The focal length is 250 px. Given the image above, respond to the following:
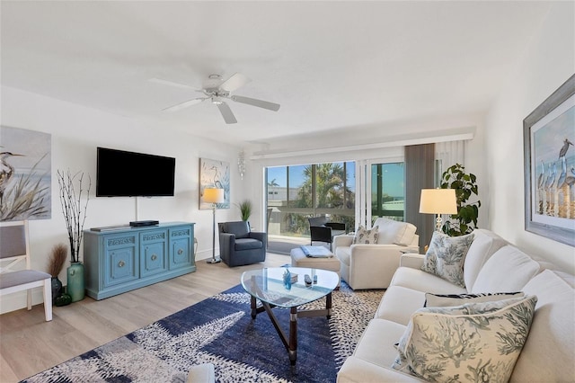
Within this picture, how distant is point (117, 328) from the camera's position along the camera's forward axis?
2373 mm

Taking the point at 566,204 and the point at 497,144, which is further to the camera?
the point at 497,144

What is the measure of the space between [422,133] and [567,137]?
2730 mm

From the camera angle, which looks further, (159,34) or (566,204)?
(159,34)

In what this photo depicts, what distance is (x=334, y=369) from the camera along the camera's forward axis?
1.80 metres

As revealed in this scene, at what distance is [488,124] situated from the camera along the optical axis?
134 inches

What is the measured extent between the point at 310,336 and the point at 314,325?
19 cm

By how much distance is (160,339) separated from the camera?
2188mm

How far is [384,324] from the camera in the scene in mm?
1502

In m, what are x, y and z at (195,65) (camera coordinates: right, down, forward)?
(-0.81, -1.11, 2.22)

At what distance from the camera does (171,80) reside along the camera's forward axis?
2.50 m

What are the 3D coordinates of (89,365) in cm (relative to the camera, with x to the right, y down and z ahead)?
(-146, 128, 187)

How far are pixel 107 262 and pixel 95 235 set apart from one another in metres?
0.36

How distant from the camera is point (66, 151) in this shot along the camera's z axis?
318 cm

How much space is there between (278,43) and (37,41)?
1816 millimetres

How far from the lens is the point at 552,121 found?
157 cm

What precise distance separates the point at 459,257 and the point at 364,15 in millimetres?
2111

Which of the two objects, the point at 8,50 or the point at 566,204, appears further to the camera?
the point at 8,50

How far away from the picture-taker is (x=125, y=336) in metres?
2.23

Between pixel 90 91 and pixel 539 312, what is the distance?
3.96m

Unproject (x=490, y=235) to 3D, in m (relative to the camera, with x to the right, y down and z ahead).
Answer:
(1.75, 0.38, 2.18)

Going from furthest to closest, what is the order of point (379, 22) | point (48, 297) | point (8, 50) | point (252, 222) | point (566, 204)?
point (252, 222)
point (48, 297)
point (8, 50)
point (379, 22)
point (566, 204)

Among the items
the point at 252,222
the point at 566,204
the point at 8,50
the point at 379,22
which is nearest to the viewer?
the point at 566,204
